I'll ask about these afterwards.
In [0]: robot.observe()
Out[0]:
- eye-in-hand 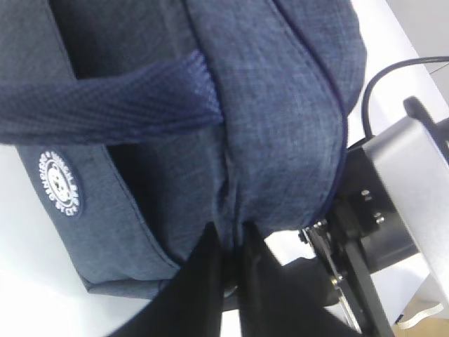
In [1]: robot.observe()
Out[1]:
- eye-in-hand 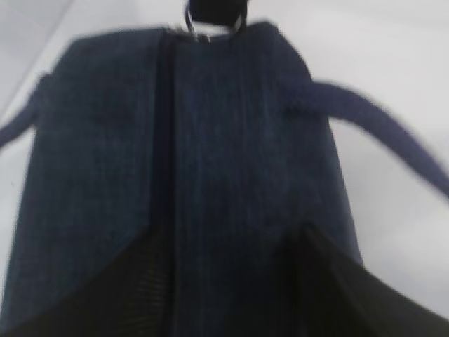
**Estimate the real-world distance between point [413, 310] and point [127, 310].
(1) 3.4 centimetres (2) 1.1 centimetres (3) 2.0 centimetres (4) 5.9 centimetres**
4

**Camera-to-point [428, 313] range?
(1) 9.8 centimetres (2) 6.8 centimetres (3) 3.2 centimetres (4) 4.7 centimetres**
2

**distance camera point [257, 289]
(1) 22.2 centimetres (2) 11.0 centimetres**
2

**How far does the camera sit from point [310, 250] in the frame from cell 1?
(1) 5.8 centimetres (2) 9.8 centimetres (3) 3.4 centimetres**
2

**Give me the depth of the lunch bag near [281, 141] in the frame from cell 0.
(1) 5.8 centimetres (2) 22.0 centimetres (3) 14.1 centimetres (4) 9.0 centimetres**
4

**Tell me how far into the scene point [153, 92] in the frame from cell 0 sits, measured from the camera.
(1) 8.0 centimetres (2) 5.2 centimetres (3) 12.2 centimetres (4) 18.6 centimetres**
1

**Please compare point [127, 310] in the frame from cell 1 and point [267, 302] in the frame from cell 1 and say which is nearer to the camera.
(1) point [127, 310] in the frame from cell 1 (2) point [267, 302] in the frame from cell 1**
1

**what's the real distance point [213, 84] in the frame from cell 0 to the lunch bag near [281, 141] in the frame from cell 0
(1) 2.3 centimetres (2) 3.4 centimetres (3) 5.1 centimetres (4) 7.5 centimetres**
1

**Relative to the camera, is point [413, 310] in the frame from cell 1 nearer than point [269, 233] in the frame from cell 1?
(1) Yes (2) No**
1

